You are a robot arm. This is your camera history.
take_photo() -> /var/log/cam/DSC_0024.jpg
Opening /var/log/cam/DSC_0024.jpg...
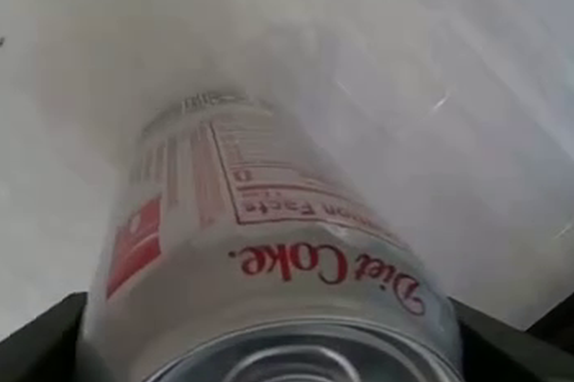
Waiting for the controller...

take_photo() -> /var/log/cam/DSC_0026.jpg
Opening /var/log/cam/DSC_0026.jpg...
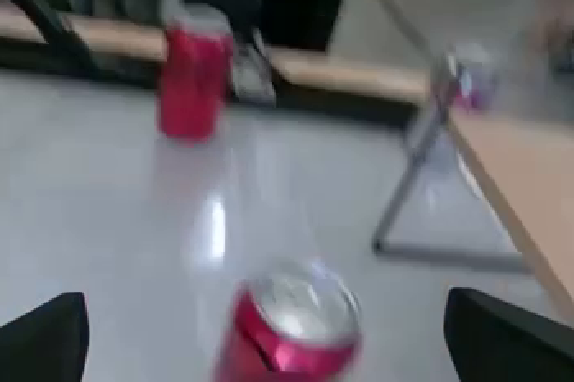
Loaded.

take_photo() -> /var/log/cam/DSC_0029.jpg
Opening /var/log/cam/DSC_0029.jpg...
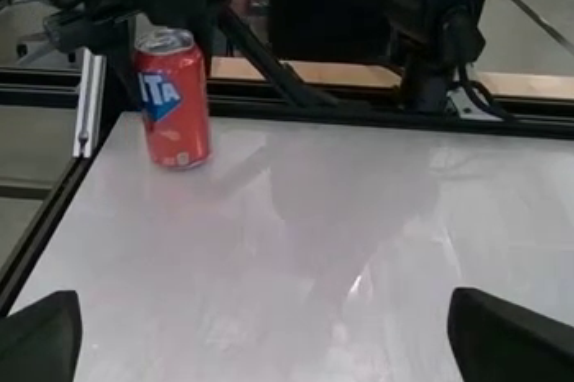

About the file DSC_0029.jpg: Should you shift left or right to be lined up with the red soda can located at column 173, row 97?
left

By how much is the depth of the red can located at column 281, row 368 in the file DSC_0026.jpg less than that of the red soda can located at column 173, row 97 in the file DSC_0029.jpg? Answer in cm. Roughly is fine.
24

